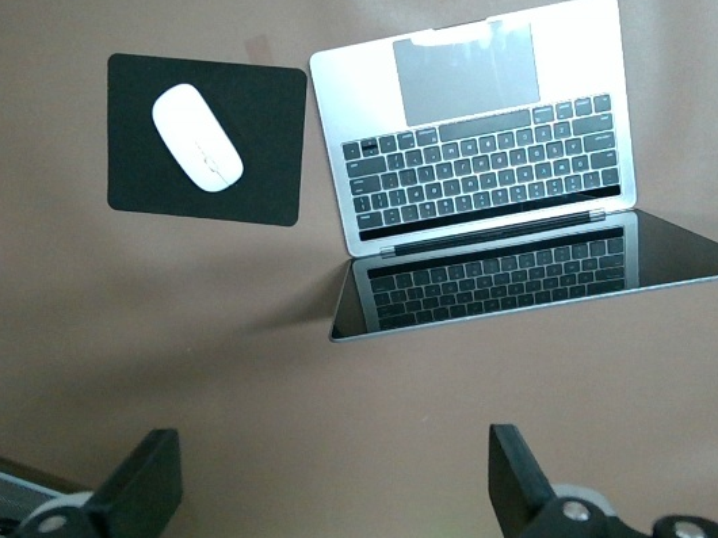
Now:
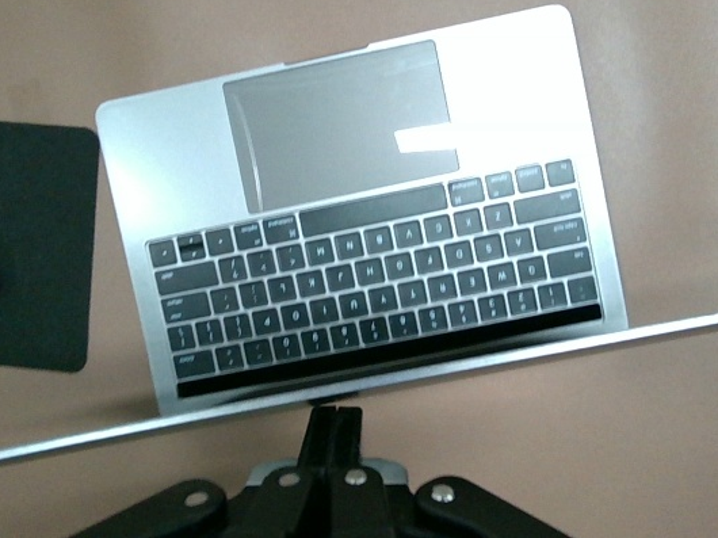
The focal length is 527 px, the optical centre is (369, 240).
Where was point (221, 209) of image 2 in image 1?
[389, 123]
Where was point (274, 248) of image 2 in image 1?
[422, 148]
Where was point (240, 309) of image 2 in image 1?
[399, 186]
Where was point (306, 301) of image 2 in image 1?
[441, 181]
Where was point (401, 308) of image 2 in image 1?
[499, 186]
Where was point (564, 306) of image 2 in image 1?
[598, 186]
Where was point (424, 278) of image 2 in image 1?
[514, 168]
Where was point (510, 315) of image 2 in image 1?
[565, 191]
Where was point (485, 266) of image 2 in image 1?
[552, 161]
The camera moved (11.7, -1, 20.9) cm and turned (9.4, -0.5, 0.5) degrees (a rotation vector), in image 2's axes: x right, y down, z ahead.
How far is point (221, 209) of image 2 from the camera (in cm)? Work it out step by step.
Match in image 1: (389, 123)
Lens distortion: small
Without the rotation = (389, 123) rotated by (-9.4, 0.5, -0.5) degrees = (392, 211)
Parallax in x = 392 - 221 = 171 px
Pixels from centre = 392 - 369 = 23 px
Depth = (focal length * move right - pixels from centre * move ahead) / parallax = (527 * 11.7 - 23 * 20.9) / 171 = (6165.9 - 480.7) / 171 = 5685.2 / 171 = 33.2 cm
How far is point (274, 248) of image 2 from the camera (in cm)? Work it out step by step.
Match in image 1: (422, 148)
Lens distortion: small
Without the rotation = (422, 148) rotated by (-9.4, 0.5, -0.5) degrees = (425, 235)
Parallax in x = 425 - 274 = 151 px
Pixels from centre = 425 - 369 = 56 px
Depth = (focal length * move right - pixels from centre * move ahead) / parallax = (527 * 11.7 - 56 * 20.9) / 151 = (6165.9 - 1170.4) / 151 = 4995.5 / 151 = 33.1 cm
